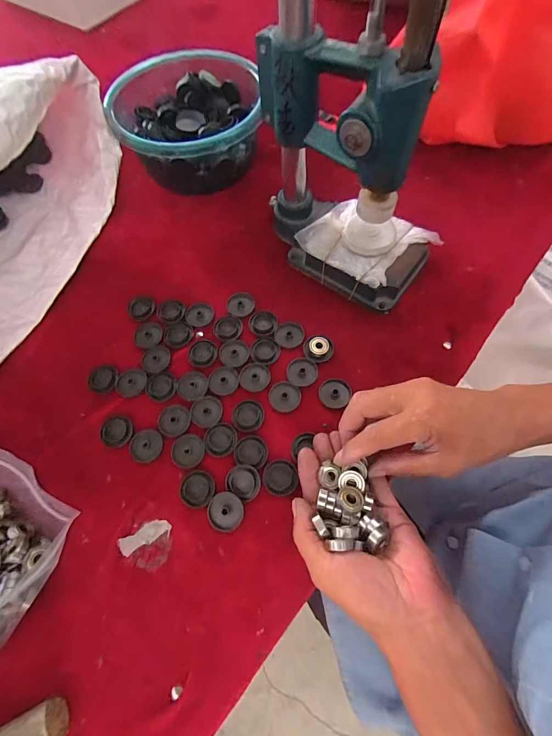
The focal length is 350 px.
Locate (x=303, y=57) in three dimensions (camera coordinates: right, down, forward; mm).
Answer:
(23, -254, 285)

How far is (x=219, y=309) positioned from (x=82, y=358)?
0.542 feet

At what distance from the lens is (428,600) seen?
0.740ft

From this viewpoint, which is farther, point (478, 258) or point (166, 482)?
point (478, 258)

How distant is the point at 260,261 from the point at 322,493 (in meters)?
0.29

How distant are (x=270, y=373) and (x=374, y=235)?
0.20 meters

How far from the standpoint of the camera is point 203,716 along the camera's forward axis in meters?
0.27

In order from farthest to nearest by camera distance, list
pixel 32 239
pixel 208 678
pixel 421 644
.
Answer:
pixel 32 239 > pixel 208 678 > pixel 421 644

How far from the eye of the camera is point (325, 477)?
1.005 feet

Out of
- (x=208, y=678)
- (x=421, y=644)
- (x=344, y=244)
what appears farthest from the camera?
(x=344, y=244)

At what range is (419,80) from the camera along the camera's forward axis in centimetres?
24.7

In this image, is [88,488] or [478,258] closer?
[88,488]

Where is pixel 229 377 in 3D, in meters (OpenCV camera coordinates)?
(-0.050, 0.010, 0.379)

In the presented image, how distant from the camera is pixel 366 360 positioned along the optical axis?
388mm

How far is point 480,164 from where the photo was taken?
0.50 meters

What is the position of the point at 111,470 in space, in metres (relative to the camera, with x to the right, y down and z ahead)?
(-0.163, 0.102, 0.346)

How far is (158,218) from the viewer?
18.98 inches

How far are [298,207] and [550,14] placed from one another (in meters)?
0.33

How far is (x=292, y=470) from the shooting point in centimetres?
33.7

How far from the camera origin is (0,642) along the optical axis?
0.28 meters

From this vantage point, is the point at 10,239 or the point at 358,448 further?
the point at 10,239

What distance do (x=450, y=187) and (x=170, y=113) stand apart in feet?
1.32

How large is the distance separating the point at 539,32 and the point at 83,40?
32.02 inches
